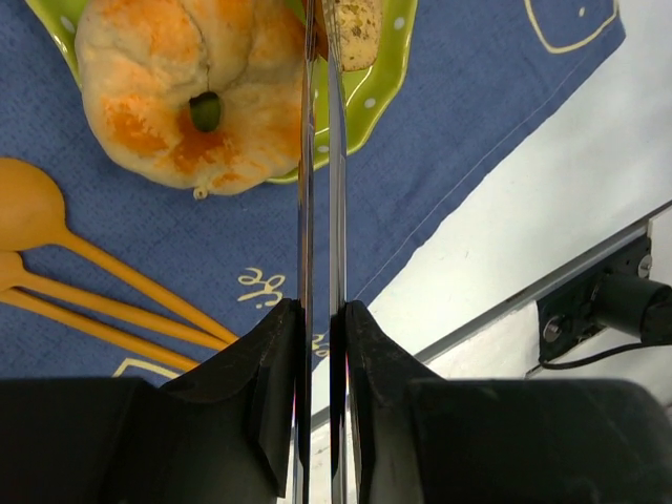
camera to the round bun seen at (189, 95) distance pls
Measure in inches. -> approximately 6.9 inches
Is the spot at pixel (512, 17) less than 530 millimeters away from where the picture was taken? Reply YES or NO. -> YES
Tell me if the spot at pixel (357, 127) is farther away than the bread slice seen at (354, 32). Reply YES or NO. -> YES
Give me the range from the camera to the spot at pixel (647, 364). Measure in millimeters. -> approximately 604 millimeters
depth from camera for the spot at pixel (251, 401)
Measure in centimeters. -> approximately 6.3 centimeters
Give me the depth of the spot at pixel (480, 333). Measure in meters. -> approximately 0.388 meters
